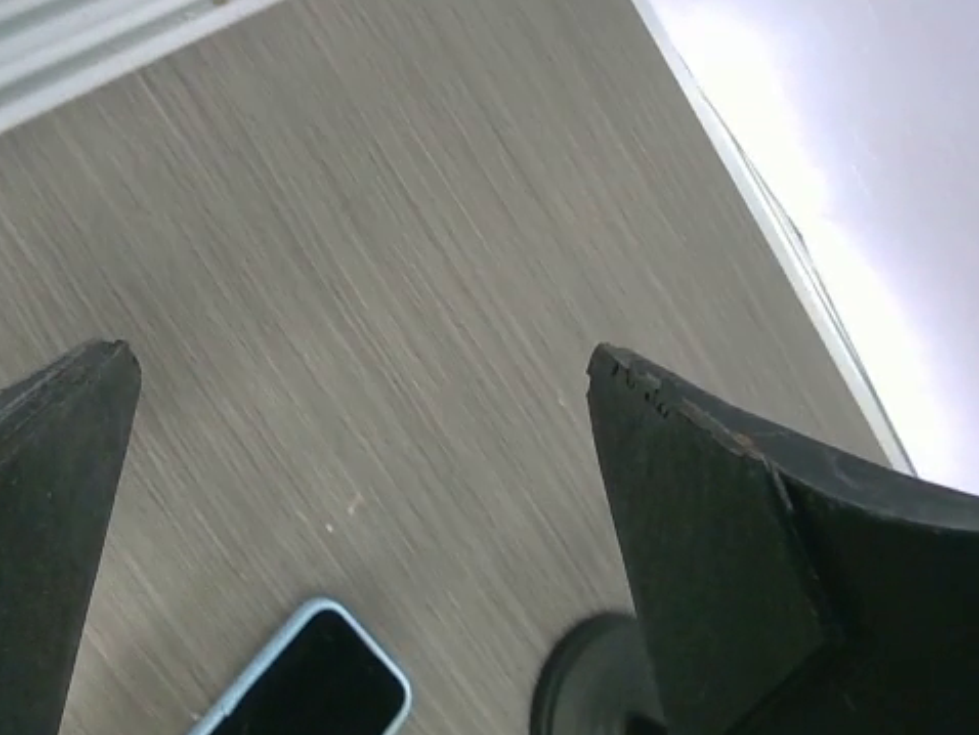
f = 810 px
The light blue case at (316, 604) is positioned to the gripper's left.
The phone is positioned to the gripper's left.
Along the tool axis, the light blue case sits beyond the tool tip by 4.1 cm.
The forward offset of the phone from the gripper's fingertips along the tool axis is 0.6 cm.
